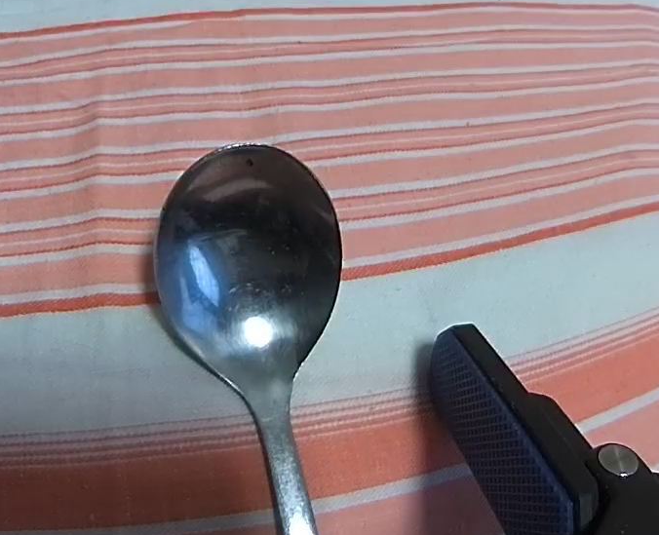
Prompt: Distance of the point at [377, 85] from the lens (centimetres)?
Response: Around 15.4 centimeters.

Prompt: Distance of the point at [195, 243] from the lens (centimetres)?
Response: Around 10.4 centimeters.

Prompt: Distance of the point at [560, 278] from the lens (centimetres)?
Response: Around 13.8 centimeters.

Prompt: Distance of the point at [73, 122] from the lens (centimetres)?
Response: Around 13.0 centimeters.

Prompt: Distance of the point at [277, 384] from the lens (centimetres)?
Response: Around 10.8 centimeters.

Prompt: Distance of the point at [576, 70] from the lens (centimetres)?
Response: Around 17.5 centimeters.

